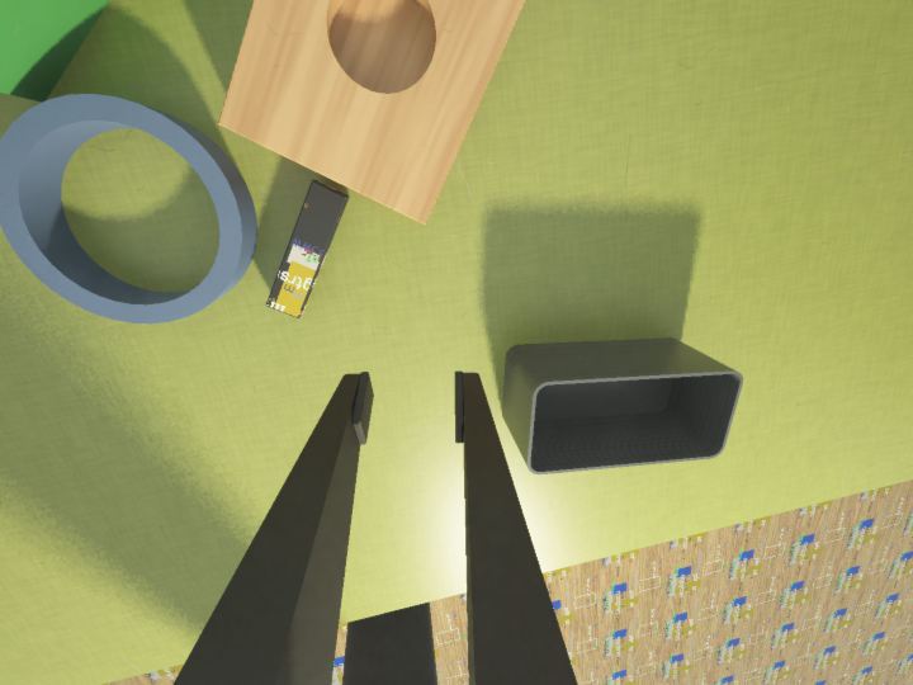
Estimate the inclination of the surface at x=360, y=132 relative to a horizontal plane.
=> 0°
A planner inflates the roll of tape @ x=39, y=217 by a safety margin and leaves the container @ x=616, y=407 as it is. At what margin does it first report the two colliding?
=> 151 mm
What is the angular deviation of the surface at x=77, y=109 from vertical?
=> 90°
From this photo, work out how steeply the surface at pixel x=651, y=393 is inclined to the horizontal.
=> 0°
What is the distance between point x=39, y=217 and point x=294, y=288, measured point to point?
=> 108 mm
